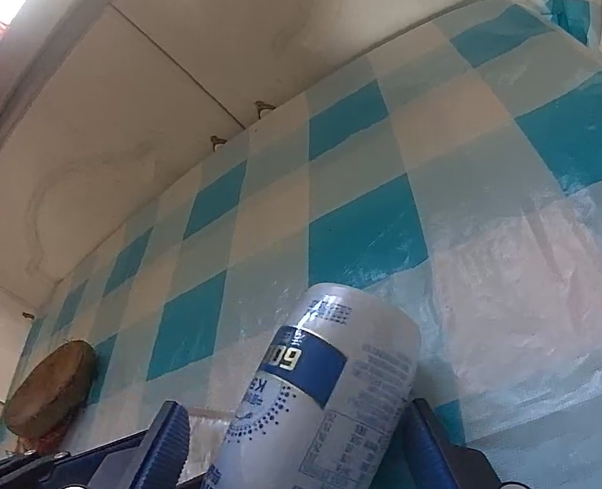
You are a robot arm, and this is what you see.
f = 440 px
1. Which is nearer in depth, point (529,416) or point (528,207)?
point (529,416)
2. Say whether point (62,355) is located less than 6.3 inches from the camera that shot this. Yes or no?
no
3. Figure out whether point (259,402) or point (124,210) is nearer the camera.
point (259,402)
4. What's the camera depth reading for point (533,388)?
roughly 4.1 inches
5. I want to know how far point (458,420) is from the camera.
roughly 4.5 inches
